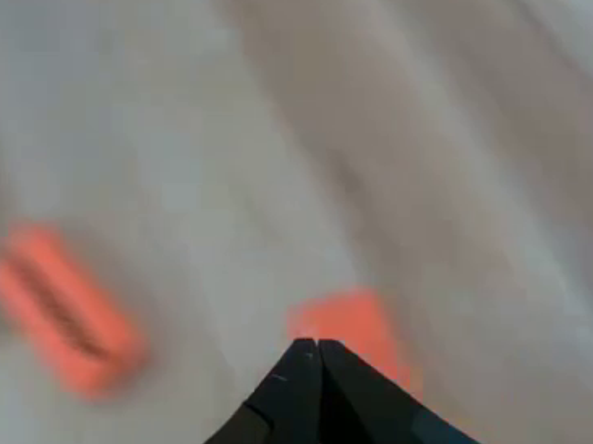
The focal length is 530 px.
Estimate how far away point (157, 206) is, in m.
0.16
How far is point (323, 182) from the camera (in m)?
0.15
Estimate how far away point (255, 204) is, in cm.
15.4
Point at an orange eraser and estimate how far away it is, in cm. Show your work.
Location: (70, 318)
Edge pixels: (28, 337), (96, 282)
Apparent size = sqrt((96 - 28)**2 + (337 - 282)**2) = 87 px
Physical size ~ 2.4 cm
Depth = focal length * physical size / apparent size = 530 * 2.4 / 87 = 14.6 cm
